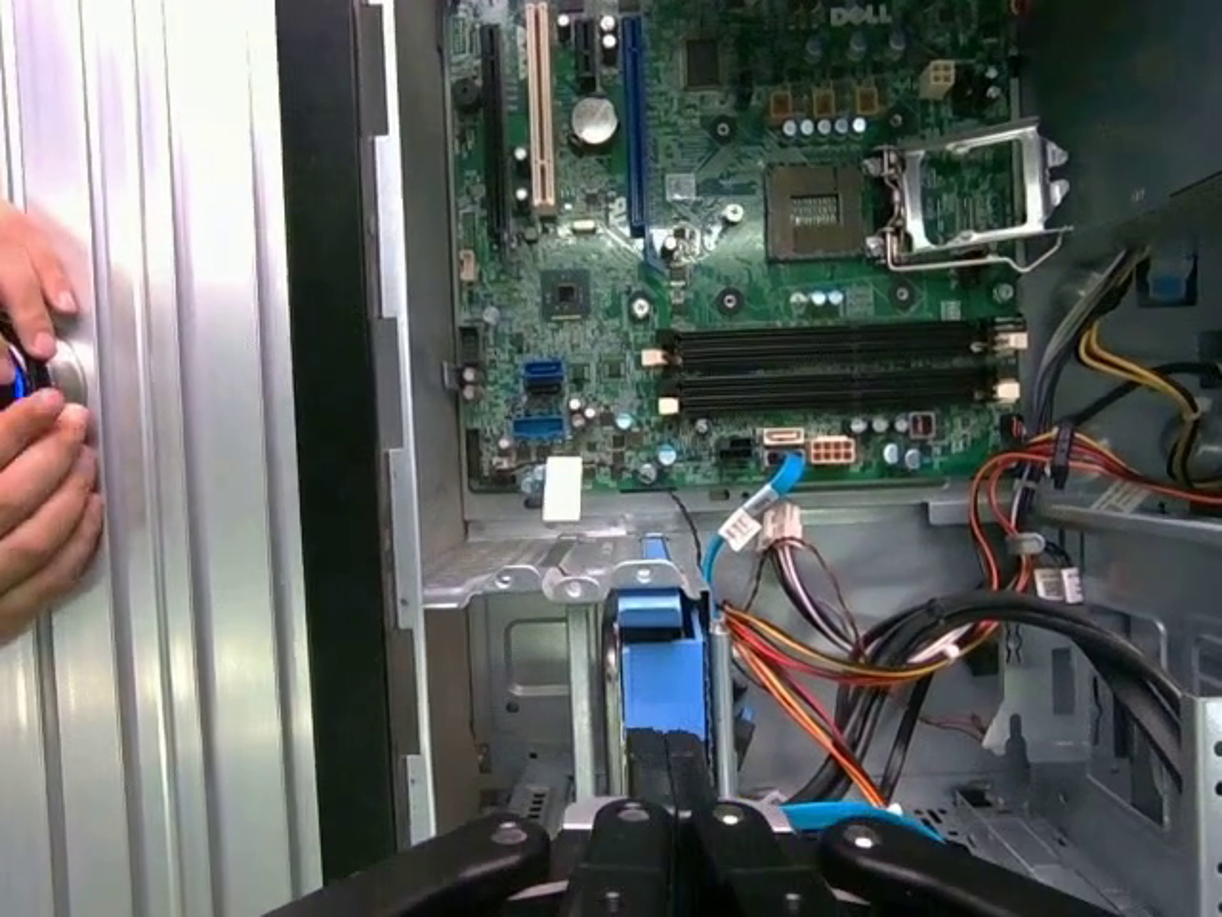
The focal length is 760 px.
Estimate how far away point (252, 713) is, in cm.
36.2
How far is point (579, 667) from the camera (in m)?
0.200
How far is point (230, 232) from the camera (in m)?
0.355
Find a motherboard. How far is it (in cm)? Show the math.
Pixel: (694, 297)
Opposite edges: (456, 248), (988, 235)
Size in pixels = sqrt((988 - 456)**2 + (248 - 235)**2) = 532 px
Actual size ~ 22.5 cm
Depth = focal length * actual size / size in pixels = 760 * 22.5 / 532 = 32.1 cm
